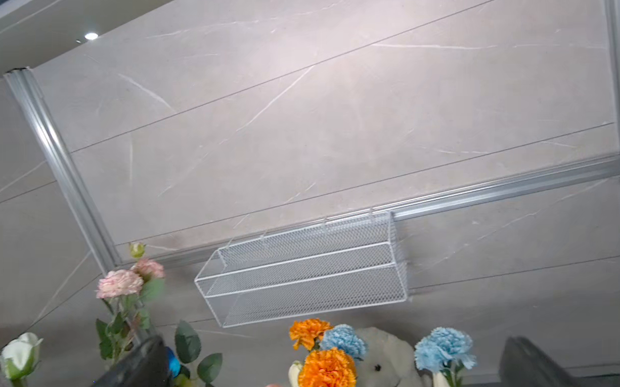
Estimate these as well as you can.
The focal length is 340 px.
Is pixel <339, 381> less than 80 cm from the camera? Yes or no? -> yes
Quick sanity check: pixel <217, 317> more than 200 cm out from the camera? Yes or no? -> no
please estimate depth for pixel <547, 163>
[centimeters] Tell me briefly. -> It's about 59.0 cm away.
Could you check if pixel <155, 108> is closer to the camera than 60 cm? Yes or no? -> no
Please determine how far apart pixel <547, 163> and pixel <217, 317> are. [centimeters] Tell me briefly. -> That's roughly 74.3 cm.
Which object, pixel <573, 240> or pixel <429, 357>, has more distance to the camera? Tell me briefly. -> Pixel <573, 240>, it's more distant.
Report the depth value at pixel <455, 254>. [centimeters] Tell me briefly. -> It's about 71.3 cm away.
